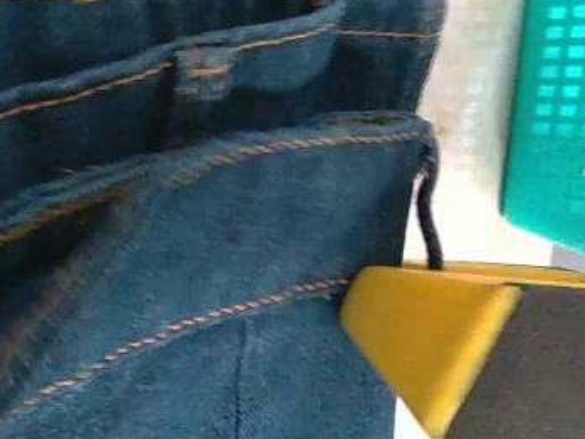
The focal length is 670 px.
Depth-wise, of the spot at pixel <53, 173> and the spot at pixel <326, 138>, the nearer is the spot at pixel <53, 173>.
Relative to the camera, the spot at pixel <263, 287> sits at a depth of 6.0 inches.
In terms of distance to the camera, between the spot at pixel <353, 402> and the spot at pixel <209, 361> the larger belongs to the spot at pixel <353, 402>.
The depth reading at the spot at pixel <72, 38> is 4.7 inches.
